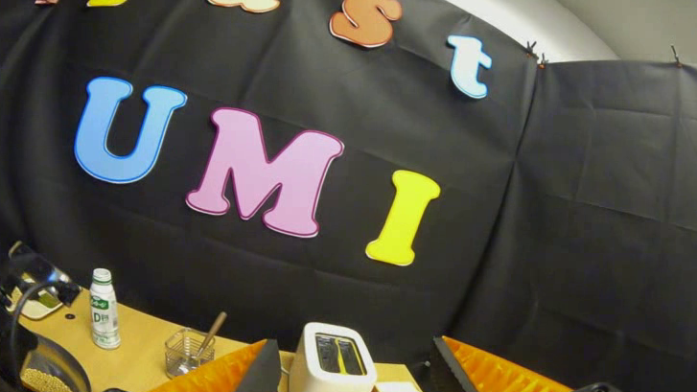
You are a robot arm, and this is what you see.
Estimate the distance that separates the surface at (158, 288) and the surface at (489, 73). Report lengths in centimeters. Tell me briefly. Around 145.9 cm.
For this image, determine the depth of the surface at (489, 73). Report lengths in centimeters. Tell me briefly. Approximately 107.4 cm.
The surface at (330, 185) and the surface at (441, 20): which of them is farther from the lens? Tell me briefly. The surface at (441, 20) is further.
Which is further off, the surface at (158, 288) or the surface at (360, 76)? Tell me briefly. I think the surface at (360, 76).
What's the distance to the surface at (137, 121) from the camera position, in centimeters? Tell me briefly. The depth is 70.5 cm.
Let me know the depth of the surface at (228, 73). Report lengths in centimeters. Tell me briefly. Roughly 79.7 cm from the viewpoint.
